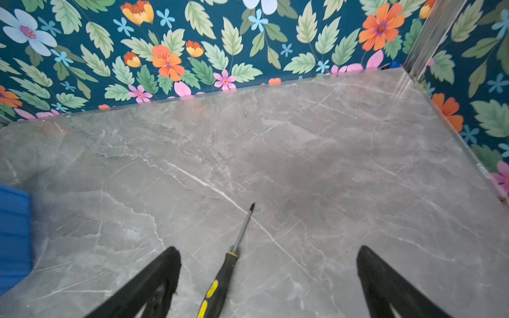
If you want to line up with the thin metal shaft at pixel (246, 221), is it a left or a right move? left
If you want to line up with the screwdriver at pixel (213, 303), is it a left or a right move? left
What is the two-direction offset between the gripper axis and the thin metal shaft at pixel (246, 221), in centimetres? left 2.7 cm; down 12.5 cm
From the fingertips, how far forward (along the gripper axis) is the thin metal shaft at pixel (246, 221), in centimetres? 14.2 cm
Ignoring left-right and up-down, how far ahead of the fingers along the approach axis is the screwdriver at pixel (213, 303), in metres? 0.055 m
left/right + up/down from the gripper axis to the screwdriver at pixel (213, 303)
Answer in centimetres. left 6.3 cm; down 16.1 cm
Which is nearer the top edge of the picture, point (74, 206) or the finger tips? point (74, 206)
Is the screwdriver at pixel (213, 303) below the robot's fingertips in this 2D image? yes
